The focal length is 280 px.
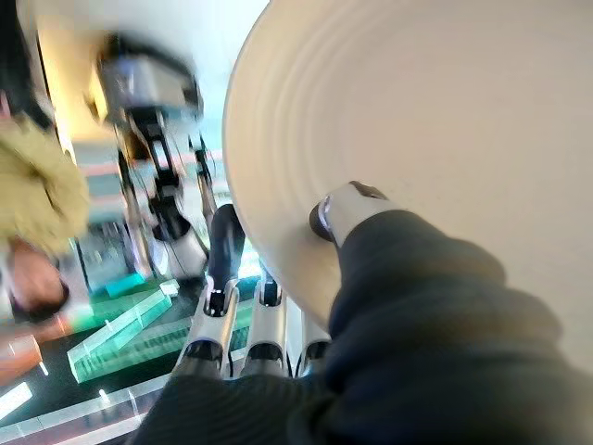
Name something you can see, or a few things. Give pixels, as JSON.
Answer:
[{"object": "plate", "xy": [435, 121]}]

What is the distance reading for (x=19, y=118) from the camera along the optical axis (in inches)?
38.71
